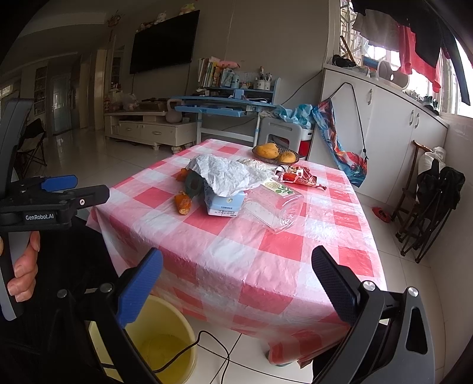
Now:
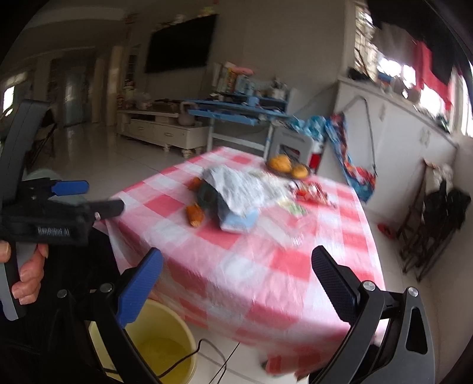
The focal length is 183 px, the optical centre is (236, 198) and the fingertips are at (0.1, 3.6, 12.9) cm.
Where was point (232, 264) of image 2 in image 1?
[221, 247]
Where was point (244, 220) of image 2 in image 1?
[230, 204]
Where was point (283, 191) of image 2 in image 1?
[269, 174]
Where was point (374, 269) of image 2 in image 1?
[369, 248]
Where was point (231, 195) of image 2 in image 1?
[217, 180]
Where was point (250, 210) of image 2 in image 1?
[236, 193]
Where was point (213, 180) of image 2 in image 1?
[198, 167]
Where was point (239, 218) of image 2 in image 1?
[225, 202]
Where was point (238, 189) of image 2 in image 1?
[224, 174]
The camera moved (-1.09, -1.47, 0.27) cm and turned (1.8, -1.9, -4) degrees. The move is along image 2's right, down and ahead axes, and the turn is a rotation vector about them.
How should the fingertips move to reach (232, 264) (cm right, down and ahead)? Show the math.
Same point in image 1: (221, 247)
Lens distortion: too large to triangulate
Estimated depth ≈ 21.5 cm
Right of the camera ≈ -0.5 cm
Down from the camera ≈ 8.2 cm
From the fingertips = (right, down, depth) − fingertips = (-0.5, 8.2, 21.5) − (0.1, 3.6, 12.9) = (-0.6, 4.6, 8.6) cm
Between the fingers? no
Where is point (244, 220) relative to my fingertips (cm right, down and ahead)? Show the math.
Same point in image 1: (230, 204)
Lens distortion: too large to triangulate
Estimated depth ≈ 24.0 cm
Right of the camera = (x − centre x) × depth ÷ focal length = (244 − 236) × 24.0 ÷ 183 = 1.0 cm
Down from the camera = (y − centre y) × depth ÷ focal length = (220 − 198) × 24.0 ÷ 183 = 2.9 cm
From the fingertips = (right, down, depth) − fingertips = (1.0, 2.9, 24.0) − (0.1, 3.6, 12.9) = (0.9, -0.7, 11.1) cm
Between the fingers? no
